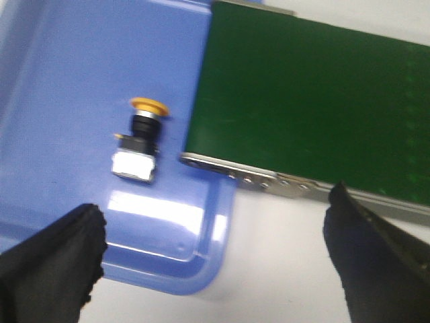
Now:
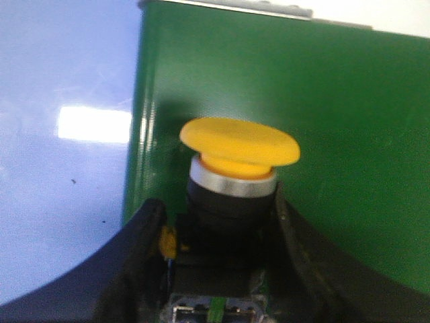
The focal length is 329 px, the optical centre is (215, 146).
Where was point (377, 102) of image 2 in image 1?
[336, 59]
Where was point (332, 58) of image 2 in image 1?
[312, 36]
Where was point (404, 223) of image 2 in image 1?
[355, 124]
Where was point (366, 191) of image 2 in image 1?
[330, 103]
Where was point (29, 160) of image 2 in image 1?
[136, 96]
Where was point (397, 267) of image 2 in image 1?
[351, 149]
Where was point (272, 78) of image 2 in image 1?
[279, 41]
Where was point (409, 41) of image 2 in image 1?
[355, 33]
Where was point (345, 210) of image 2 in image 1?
[317, 112]
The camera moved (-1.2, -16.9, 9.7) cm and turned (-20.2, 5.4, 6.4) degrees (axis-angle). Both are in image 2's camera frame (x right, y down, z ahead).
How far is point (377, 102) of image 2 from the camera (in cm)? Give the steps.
Same point in image 1: (336, 59)
Lens distortion: small
Without the rotation = (336, 59) rotated by (20.2, -5.4, -6.4) degrees = (301, -93)
Parallax in y = -93 − 102 = -195 px
Pixels from centre = -93 − 146 = -239 px
Depth = (focal length × move down − pixels from centre × move ahead) / parallax = (329 × (-16.9) − (-239) × 9.7) / (-195) = (-5560.1 − (-2318.3)) / (-195) = -3241.8 / (-195) = 16.6 cm
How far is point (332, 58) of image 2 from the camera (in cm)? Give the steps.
Same point in image 1: (312, 36)
Lens distortion: small
Without the rotation = (312, 36) rotated by (20.2, -5.4, -6.4) degrees = (274, -124)
Parallax in y = -124 − 58 = -182 px
Pixels from centre = -124 − 146 = -270 px
Depth = (focal length × move down − pixels from centre × move ahead) / parallax = (329 × (-16.9) − (-270) × 9.7) / (-182) = (-5560.1 − (-2619)) / (-182) = -2941.1 / (-182) = 16.2 cm
